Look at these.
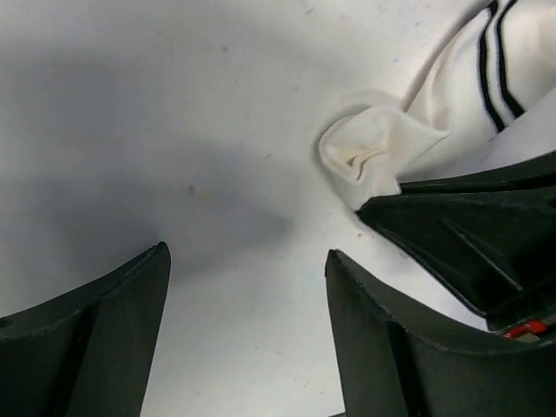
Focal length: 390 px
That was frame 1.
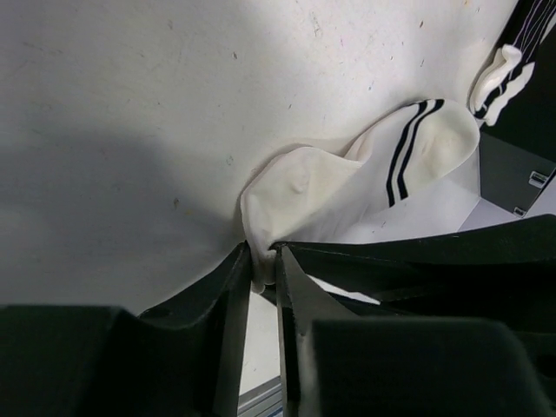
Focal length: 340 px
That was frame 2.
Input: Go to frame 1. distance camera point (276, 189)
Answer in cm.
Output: I'd say 17.1 cm.
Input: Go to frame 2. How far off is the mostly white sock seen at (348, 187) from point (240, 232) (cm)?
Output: They're about 6.5 cm apart.
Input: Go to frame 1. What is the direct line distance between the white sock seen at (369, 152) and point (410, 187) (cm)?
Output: Around 2.8 cm, point to point.
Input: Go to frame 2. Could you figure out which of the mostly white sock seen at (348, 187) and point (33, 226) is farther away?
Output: I'd go with the mostly white sock seen at (348, 187).
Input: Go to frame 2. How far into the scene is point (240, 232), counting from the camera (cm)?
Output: 15.3 cm, roughly.
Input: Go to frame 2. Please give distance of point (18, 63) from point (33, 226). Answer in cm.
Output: Estimated: 4.1 cm.
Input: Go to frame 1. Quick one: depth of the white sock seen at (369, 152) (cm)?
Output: Its depth is about 18.6 cm.
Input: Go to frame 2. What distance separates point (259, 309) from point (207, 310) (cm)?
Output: I get 14.6 cm.
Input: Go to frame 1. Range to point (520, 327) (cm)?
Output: 18.5 cm, roughly.
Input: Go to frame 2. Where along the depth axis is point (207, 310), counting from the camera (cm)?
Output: Estimated at 7.5 cm.
